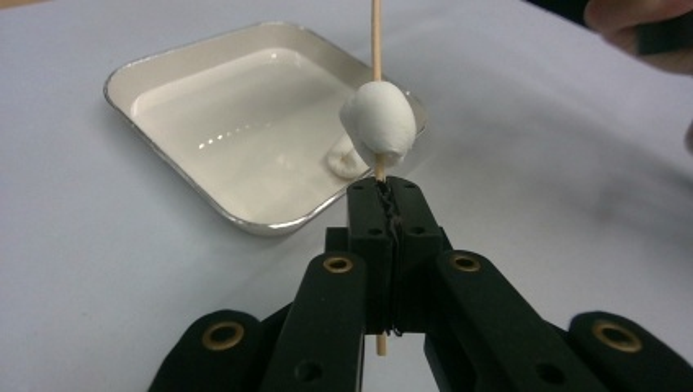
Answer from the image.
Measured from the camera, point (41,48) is 23.5 cm away.
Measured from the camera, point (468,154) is 24.0 cm away.
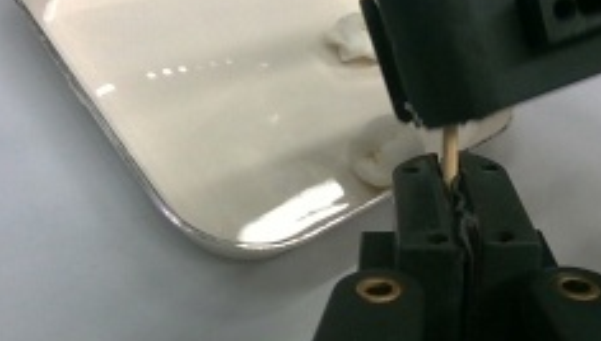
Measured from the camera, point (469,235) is 8.2 cm away.
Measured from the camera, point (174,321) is 15.8 cm away.
